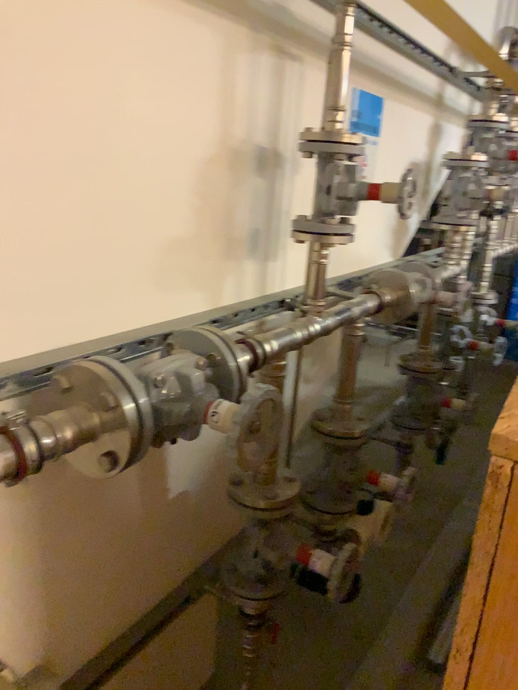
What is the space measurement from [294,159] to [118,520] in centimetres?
95

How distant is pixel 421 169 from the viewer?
2.18 meters

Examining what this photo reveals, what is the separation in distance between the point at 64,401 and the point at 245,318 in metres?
0.48

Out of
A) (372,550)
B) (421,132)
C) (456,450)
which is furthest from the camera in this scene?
(456,450)

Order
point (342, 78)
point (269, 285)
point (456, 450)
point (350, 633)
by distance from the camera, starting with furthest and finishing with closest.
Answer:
point (456, 450)
point (350, 633)
point (269, 285)
point (342, 78)

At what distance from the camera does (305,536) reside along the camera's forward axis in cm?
132

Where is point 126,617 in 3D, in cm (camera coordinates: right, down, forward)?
(-29, 61, 126)

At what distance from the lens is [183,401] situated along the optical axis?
2.73 ft

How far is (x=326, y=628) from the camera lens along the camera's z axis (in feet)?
6.67

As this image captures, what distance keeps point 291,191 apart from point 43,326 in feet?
2.57

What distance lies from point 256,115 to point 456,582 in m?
1.91

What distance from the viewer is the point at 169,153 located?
1.07 meters

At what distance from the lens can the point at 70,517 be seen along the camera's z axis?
106 centimetres

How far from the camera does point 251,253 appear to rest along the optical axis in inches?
53.7

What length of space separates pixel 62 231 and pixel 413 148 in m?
1.57

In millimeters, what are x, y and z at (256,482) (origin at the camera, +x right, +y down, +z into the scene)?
(-4, 317, 1255)

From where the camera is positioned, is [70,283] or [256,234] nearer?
[70,283]

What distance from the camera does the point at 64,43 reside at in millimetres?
837

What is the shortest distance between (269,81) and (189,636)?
1.40 m

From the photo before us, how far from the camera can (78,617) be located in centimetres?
113

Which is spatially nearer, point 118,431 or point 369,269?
point 118,431

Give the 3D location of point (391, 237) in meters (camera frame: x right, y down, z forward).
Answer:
(0.48, -0.36, 2.06)

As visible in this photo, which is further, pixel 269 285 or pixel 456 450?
pixel 456 450
